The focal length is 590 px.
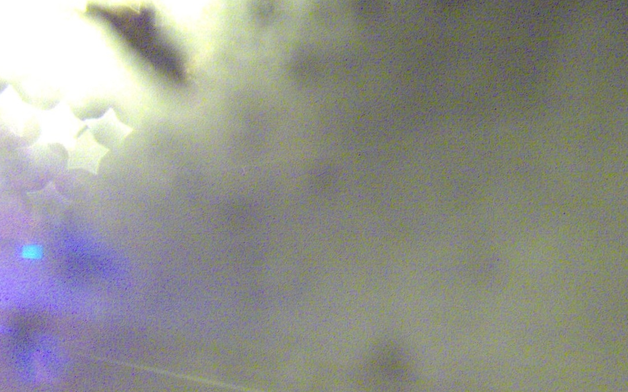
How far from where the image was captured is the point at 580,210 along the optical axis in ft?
19.0

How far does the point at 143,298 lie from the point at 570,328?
22.4 ft

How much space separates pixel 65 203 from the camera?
1185 centimetres

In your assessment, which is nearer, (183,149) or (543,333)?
(543,333)

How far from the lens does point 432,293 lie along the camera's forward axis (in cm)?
663

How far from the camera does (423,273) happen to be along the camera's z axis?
6.74 metres

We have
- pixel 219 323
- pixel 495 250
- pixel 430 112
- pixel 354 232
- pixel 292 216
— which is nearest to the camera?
pixel 495 250

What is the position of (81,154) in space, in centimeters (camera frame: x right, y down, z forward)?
(-452, -78, 1138)

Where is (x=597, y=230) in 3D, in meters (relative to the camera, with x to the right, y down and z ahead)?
(2.66, 0.32, 5.68)

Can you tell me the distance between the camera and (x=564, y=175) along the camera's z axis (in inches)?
232

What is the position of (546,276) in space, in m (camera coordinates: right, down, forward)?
(2.30, 0.78, 5.93)

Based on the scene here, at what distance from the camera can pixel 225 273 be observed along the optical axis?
28.9ft

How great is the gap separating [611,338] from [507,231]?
1394 mm

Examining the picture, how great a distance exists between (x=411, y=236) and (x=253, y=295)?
8.65 ft

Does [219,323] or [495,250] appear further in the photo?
[219,323]

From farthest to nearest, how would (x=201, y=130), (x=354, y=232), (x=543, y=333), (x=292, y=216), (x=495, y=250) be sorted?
(x=201, y=130), (x=292, y=216), (x=354, y=232), (x=495, y=250), (x=543, y=333)

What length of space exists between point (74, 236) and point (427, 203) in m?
7.80

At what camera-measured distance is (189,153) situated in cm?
946

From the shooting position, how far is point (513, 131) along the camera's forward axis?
6.22m

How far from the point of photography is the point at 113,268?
423 inches

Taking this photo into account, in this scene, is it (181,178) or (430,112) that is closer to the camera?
(430,112)

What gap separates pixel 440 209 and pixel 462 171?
47 centimetres

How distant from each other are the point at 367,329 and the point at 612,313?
2651mm
